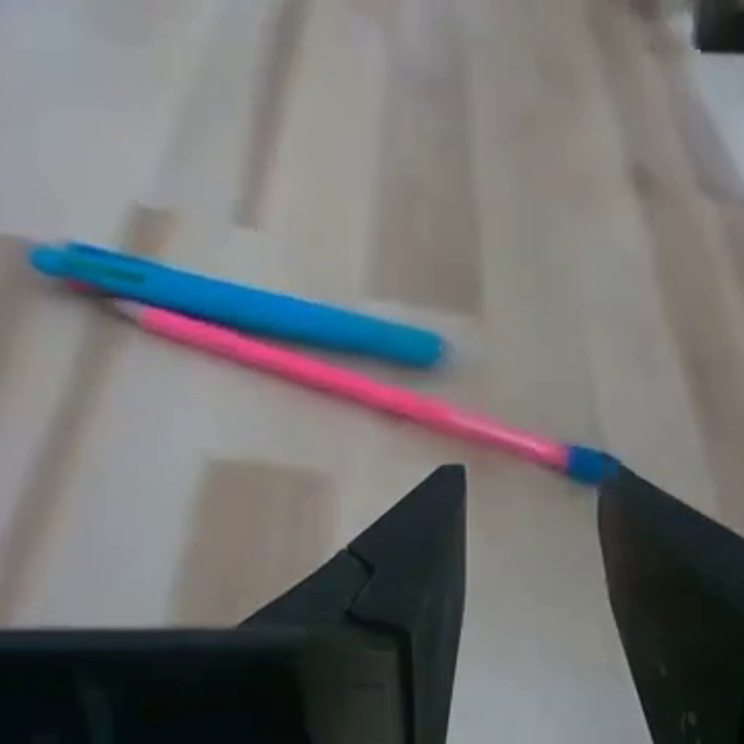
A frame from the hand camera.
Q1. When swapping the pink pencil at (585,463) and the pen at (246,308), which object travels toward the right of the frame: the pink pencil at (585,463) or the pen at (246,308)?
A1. the pen

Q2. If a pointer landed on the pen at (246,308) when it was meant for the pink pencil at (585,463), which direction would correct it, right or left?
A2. right

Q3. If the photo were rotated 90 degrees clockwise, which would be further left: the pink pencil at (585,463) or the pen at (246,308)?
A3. the pink pencil

